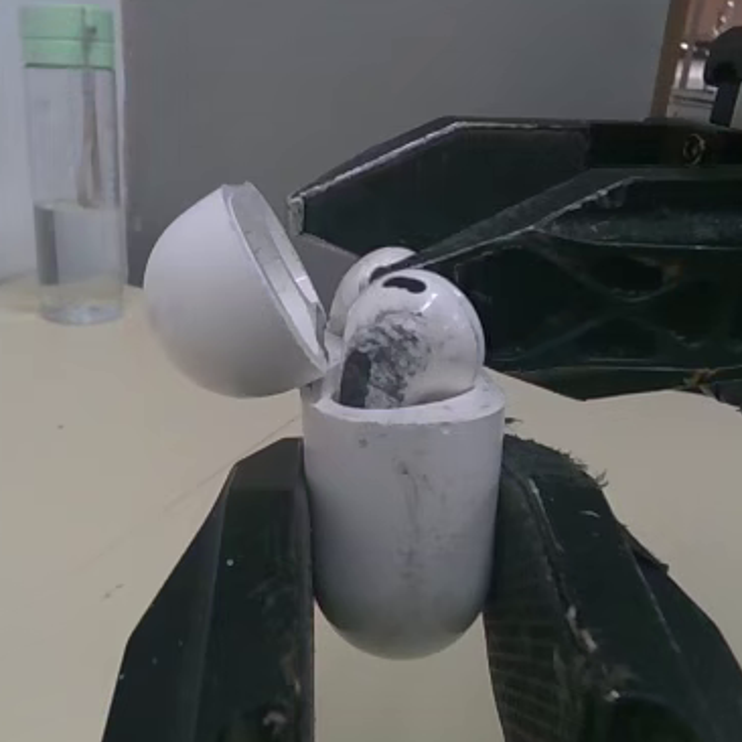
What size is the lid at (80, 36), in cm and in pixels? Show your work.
True size ≈ 6.7 cm
Endpoints: (23, 36), (112, 36)
Apparent size = 112 - 23 = 89 px
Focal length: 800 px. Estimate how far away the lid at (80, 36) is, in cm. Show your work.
Distance from the camera = focal length × true size / apparent size = 800 × 6.7 / 89 = 60.2 cm
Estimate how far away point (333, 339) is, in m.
0.081
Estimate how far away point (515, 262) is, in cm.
8.5
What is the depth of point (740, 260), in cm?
8.7
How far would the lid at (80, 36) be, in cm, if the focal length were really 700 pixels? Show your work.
Distance from the camera = focal length × true size / apparent size = 700 × 6.7 / 89 = 52.7 cm
